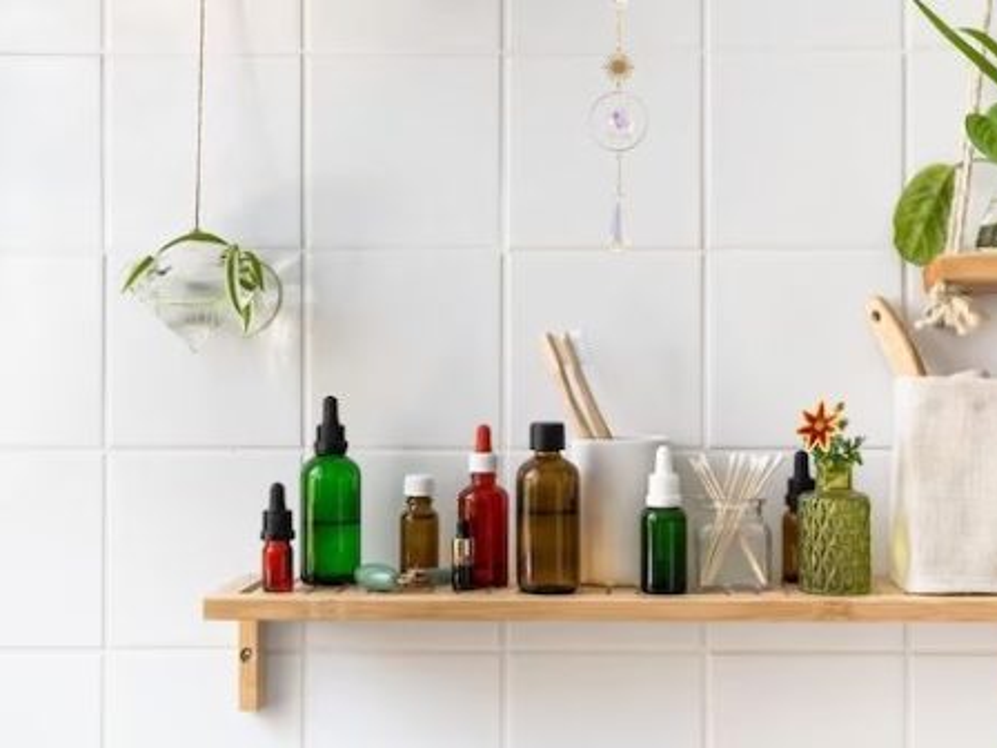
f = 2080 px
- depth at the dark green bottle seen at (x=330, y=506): 1.6 meters
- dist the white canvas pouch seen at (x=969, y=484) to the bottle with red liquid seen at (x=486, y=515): 0.4 meters
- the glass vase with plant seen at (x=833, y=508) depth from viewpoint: 1.6 meters
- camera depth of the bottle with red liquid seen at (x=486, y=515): 1.6 meters
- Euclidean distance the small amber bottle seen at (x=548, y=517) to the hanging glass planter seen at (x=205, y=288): 0.3 meters
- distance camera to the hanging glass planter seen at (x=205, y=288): 1.6 meters
